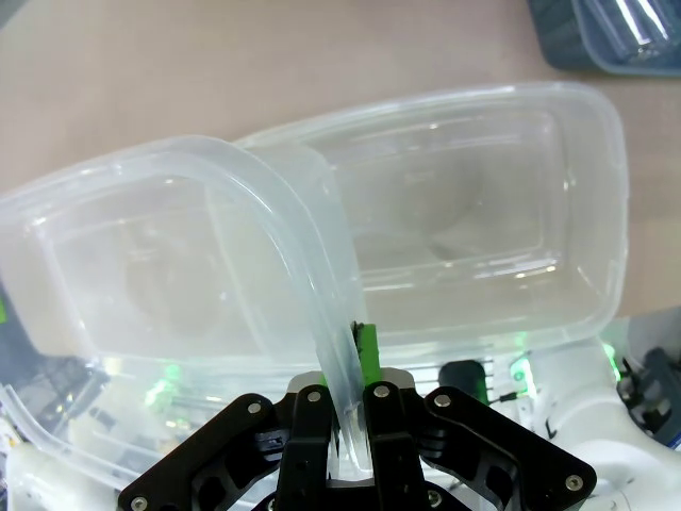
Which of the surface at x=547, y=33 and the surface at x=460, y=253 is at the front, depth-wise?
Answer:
surface at x=547, y=33
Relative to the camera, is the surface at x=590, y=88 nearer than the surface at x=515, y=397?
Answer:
Yep.
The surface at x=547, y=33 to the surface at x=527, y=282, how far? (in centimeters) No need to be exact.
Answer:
25
